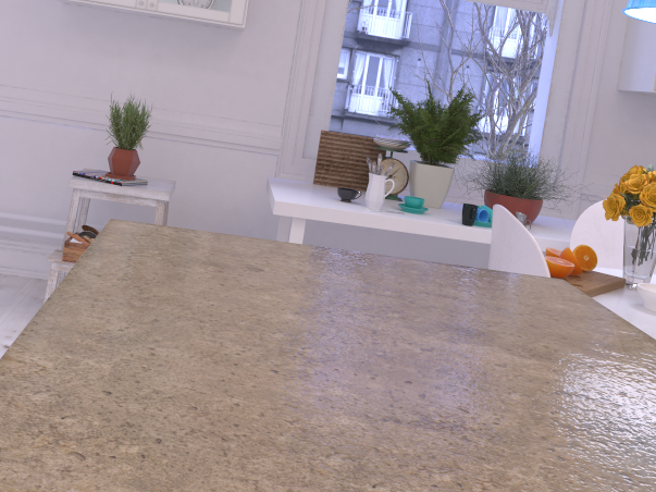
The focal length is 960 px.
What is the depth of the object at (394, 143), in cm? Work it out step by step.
Edges: (373, 140), (410, 145)
Real size ≈ 16.1 cm
Size in the image = √((410 − 373)² + (145 − 140)²) = 37 px
Depth = focal length × real size ÷ size in the image = 960 × 16.1 ÷ 37 = 417.7 cm
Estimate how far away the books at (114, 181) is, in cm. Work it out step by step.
Edges: (72, 173), (146, 184)
Real size ≈ 30.6 cm
Size in the image = √((146 − 72)² + (184 − 173)²) = 75 px
Depth = focal length × real size ÷ size in the image = 960 × 30.6 ÷ 75 = 391.7 cm
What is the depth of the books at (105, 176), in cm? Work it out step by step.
Edges: (73, 171), (146, 184)
Real size ≈ 30.2 cm
Size in the image = √((146 − 73)² + (184 − 171)²) = 74 px
Depth = focal length × real size ÷ size in the image = 960 × 30.2 ÷ 74 = 391.8 cm
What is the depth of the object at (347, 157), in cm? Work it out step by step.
Edges: (319, 142), (382, 151)
Real size ≈ 27.7 cm
Size in the image = √((382 − 319)² + (151 − 142)²) = 64 px
Depth = focal length × real size ÷ size in the image = 960 × 27.7 ÷ 64 = 415.5 cm
